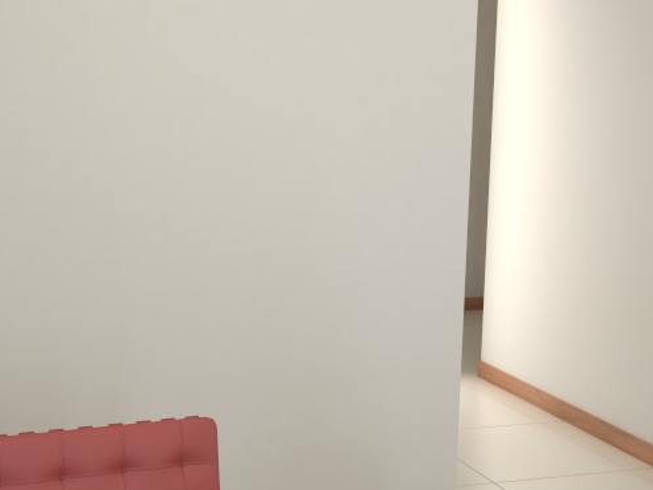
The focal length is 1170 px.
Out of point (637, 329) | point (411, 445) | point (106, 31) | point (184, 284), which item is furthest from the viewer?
point (637, 329)

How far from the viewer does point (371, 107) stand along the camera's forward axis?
14.8 ft

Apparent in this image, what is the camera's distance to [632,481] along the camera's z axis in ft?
17.7

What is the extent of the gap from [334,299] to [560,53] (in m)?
2.30

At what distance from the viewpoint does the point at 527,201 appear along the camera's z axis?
21.2 ft

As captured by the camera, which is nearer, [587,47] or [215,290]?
[215,290]

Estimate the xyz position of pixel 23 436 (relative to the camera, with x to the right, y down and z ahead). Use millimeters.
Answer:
(-759, 476, 2968)

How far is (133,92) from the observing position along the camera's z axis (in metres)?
4.14

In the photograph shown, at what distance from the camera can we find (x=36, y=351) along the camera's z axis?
4.15 meters

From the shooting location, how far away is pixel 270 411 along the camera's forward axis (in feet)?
14.9

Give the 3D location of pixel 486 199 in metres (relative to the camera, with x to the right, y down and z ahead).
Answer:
(1.18, -0.34, 8.79)

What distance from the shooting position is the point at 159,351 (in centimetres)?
434

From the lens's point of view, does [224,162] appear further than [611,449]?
No

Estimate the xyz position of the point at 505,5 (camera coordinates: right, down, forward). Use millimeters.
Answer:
(1013, -1351, 6599)

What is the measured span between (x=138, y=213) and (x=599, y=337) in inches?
107

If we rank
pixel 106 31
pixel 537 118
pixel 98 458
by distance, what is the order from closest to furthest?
pixel 98 458, pixel 106 31, pixel 537 118

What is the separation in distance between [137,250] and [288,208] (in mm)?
599

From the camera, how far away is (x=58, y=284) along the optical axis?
13.6 feet

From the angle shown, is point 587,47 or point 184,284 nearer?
point 184,284

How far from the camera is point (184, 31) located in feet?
13.7

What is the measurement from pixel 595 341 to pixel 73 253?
291cm

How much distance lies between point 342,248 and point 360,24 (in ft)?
2.83

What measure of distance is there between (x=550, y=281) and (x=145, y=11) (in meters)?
3.03
